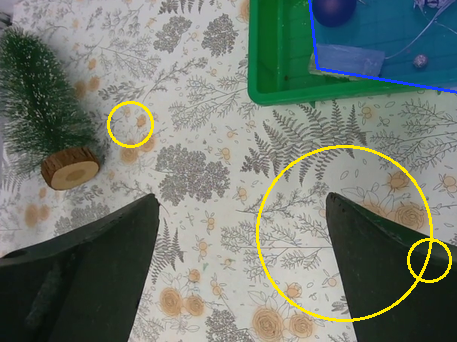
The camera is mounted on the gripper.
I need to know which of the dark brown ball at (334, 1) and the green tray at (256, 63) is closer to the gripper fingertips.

the green tray

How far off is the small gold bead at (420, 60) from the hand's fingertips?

26.7 centimetres

